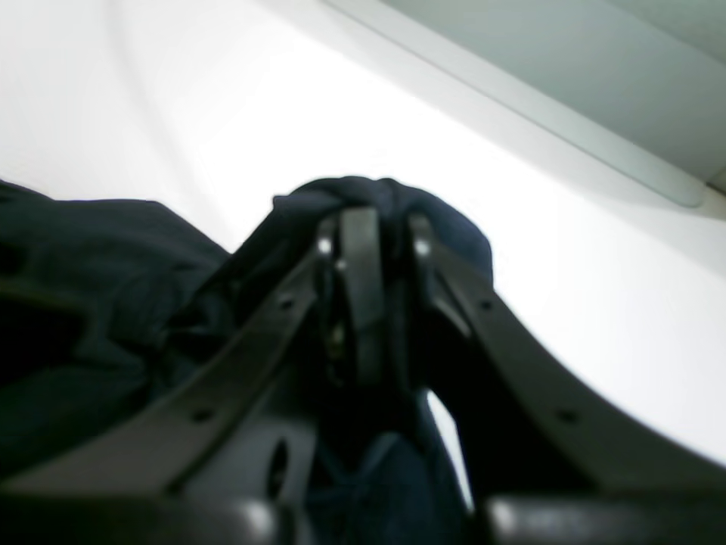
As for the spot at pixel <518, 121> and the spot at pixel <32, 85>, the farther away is the spot at pixel <518, 121>.
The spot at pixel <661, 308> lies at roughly 0.318 m from the camera.
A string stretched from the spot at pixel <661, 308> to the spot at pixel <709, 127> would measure 0.210 m.
